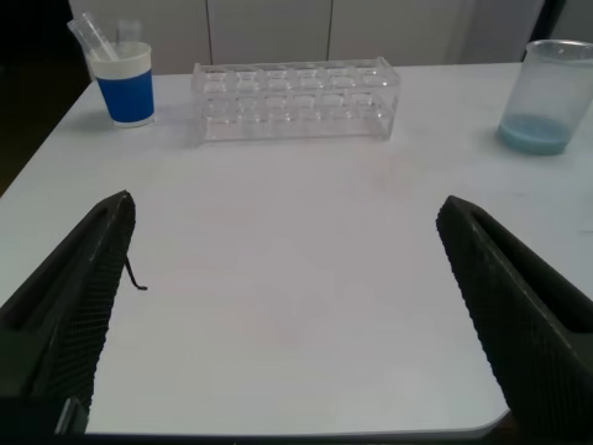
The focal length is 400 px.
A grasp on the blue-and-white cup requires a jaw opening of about 6.2 cm.
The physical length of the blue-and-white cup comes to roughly 10.4 cm.
